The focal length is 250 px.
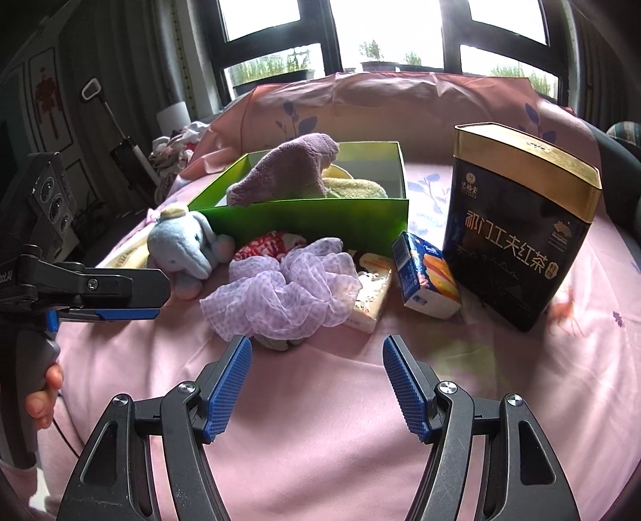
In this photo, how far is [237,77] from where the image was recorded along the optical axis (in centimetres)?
103.4

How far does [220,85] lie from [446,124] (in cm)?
129.1

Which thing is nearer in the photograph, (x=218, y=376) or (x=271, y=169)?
(x=218, y=376)

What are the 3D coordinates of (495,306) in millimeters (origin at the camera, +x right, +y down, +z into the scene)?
(163, 29, 183)

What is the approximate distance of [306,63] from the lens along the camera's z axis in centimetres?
92.8

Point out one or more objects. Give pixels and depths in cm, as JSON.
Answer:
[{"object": "green box", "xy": [321, 225], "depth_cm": 24.5}, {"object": "blue plush elephant", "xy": [184, 245], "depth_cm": 21.2}, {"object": "purple towel", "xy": [289, 168], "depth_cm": 24.4}, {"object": "yellow-green towel", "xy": [353, 186], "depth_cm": 27.3}, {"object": "black tea tin", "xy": [517, 241], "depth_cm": 13.9}, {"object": "pale packet", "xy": [373, 293], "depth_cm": 19.4}]

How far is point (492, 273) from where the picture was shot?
0.175 metres

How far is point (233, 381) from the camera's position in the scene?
91mm

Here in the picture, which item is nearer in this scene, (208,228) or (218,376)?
(218,376)

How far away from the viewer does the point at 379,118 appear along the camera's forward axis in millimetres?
455

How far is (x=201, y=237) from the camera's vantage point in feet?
0.789

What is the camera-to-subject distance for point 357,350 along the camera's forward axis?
0.608ft

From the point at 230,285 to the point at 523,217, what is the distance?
0.729 ft

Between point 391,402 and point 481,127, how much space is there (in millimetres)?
230

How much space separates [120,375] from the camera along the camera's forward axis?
18.3 cm

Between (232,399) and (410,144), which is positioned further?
(410,144)

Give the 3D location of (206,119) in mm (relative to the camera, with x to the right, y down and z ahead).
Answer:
(-623, -865, 1078)

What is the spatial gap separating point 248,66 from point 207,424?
1557 millimetres
